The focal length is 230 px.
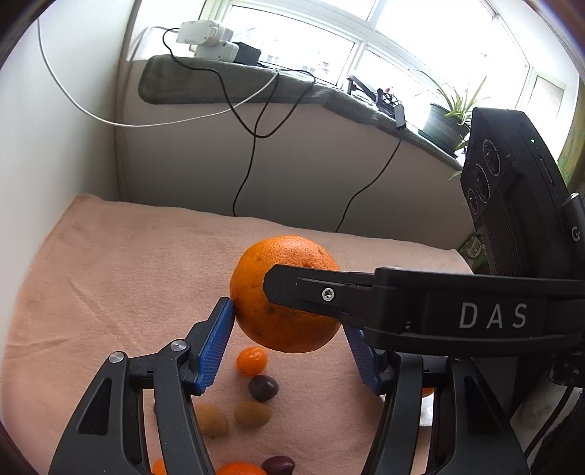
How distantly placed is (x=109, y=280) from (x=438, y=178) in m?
0.685

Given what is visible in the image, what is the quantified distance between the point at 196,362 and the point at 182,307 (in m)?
0.140

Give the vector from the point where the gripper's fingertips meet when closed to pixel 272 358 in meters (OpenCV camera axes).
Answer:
(-0.014, 0.071, 0.054)

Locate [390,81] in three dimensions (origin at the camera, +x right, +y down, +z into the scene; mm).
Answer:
(572, -902, 914)

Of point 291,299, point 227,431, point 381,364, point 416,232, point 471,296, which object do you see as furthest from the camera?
point 416,232

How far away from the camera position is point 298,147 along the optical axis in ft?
1.228

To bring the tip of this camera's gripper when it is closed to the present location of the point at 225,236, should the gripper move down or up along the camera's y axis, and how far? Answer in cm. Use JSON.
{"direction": "up", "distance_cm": 4.2}

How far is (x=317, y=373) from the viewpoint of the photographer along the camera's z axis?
7.30 inches

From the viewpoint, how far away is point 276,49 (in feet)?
2.623

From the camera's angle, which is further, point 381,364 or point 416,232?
point 416,232

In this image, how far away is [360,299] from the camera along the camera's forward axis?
70mm

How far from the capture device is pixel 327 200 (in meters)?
0.463

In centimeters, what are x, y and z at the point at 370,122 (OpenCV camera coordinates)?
(15.6, -22.6, 35.8)

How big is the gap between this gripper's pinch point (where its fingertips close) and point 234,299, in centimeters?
3.2

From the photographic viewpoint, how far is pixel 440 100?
973 millimetres

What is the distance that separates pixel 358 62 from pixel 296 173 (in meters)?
0.991

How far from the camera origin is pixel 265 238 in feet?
0.950

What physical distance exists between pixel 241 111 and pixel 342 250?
10.80 inches

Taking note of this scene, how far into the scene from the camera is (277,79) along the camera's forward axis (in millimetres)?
292

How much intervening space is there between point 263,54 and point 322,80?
13.24 inches

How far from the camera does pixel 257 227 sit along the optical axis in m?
0.298

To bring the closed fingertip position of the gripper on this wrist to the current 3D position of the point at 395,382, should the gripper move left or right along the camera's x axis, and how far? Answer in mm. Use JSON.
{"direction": "right", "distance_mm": 35}

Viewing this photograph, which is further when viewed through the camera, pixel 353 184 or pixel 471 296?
pixel 353 184

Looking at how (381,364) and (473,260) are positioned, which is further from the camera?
(473,260)

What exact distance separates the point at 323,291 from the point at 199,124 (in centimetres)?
35.6

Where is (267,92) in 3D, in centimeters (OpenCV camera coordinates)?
(-3.4, -24.0, 30.1)

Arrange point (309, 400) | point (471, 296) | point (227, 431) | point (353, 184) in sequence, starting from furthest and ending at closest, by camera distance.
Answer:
point (353, 184)
point (309, 400)
point (227, 431)
point (471, 296)
